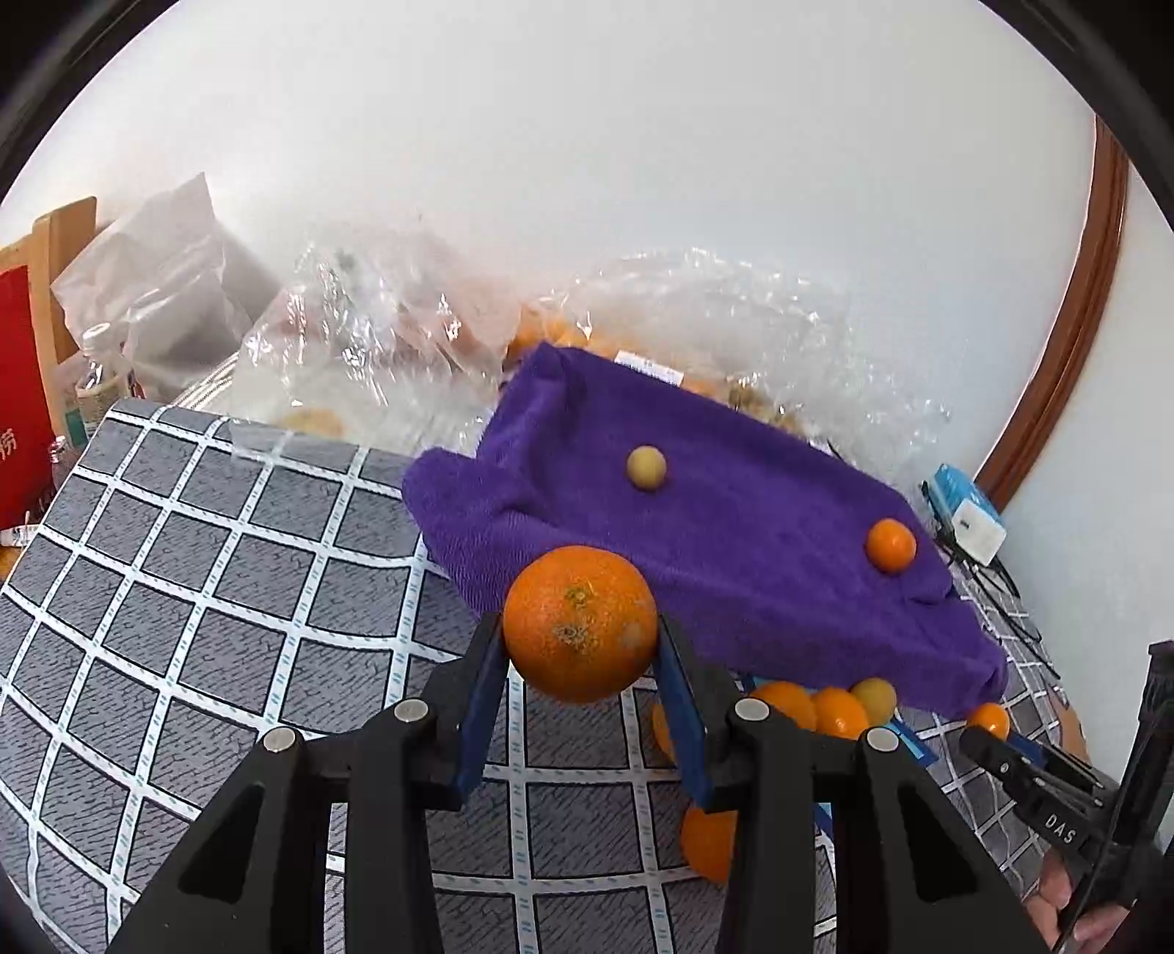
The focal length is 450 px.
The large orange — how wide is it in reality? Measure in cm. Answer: About 3.8 centimetres across.
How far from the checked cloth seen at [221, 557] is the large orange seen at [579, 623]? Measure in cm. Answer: Just about 15.0 centimetres.
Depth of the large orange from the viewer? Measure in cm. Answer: The depth is 9.9 centimetres.
